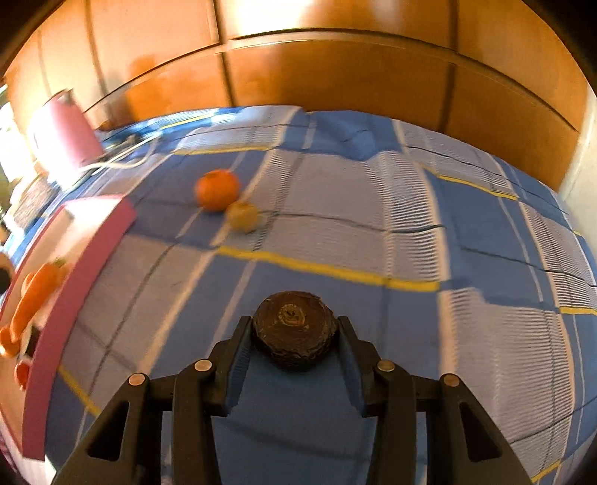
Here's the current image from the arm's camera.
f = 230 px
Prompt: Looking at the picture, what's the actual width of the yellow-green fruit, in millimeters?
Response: 28 millimetres

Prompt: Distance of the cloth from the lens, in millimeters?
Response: The cloth sits about 184 millimetres away.

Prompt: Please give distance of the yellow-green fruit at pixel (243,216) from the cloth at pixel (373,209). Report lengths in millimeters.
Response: Roughly 108 millimetres.

